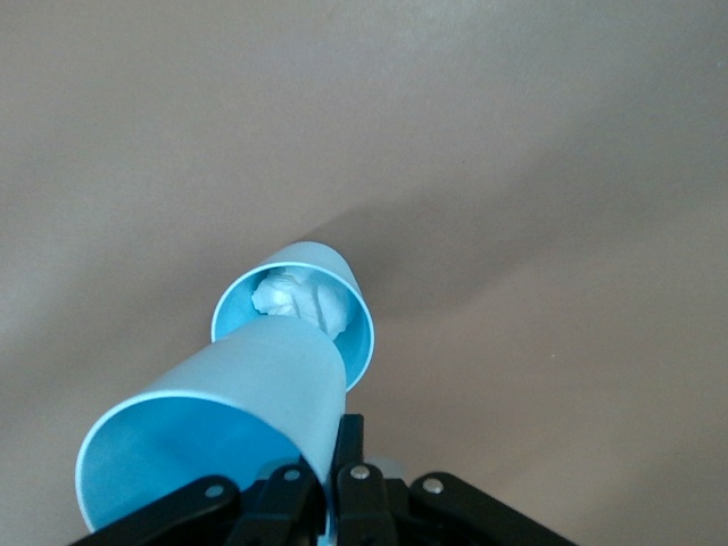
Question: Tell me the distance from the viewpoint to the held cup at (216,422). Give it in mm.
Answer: 178 mm from the camera.

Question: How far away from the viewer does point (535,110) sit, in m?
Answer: Approximately 0.247 m.

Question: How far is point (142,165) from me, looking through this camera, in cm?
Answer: About 25.0 cm from the camera.

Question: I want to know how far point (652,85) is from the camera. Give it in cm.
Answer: Roughly 24.4 cm.

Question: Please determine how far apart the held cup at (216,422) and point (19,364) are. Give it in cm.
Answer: It's about 19.7 cm.

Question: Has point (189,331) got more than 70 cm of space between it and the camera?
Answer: No.

